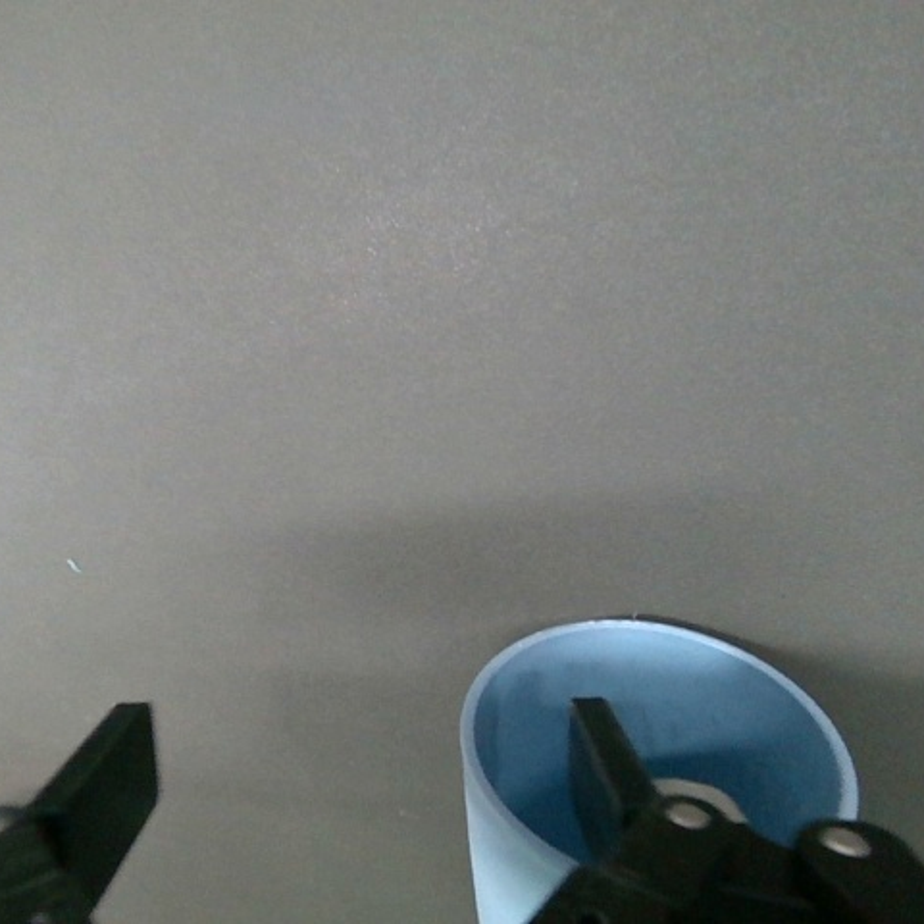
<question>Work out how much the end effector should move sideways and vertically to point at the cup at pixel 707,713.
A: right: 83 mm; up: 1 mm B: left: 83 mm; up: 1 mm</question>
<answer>A</answer>
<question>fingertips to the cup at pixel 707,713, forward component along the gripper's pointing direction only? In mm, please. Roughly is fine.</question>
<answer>18 mm</answer>
